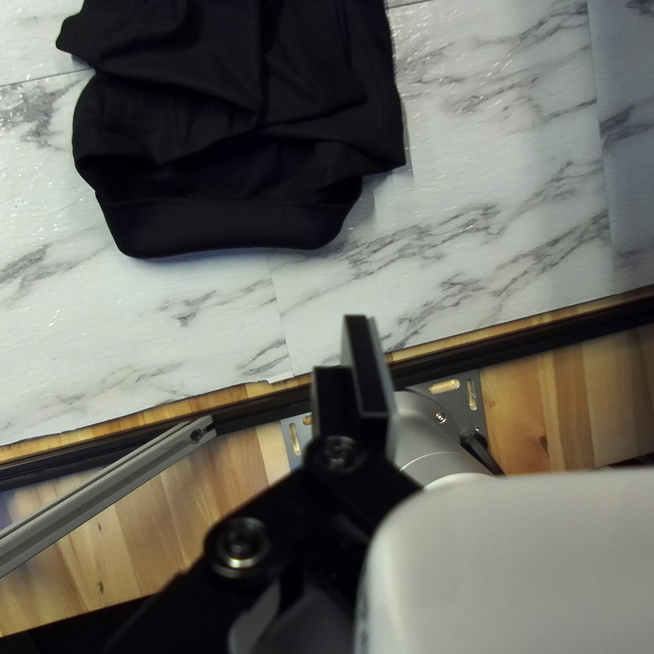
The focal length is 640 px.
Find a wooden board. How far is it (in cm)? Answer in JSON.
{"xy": [593, 402], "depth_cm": 61.1}
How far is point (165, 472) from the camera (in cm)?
56.1
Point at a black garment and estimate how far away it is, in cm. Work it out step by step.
Location: (238, 109)
Opposite edges: (74, 131), (400, 113)
Apparent span = sqrt((400 - 74)^2 + (131 - 113)^2) = 326 px
Physical span: about 25.1 cm
Distance from the camera = focal length * physical span / apparent span = 640 * 25.1 / 326 = 49.3 cm
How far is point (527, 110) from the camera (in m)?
0.54
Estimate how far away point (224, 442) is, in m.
0.56
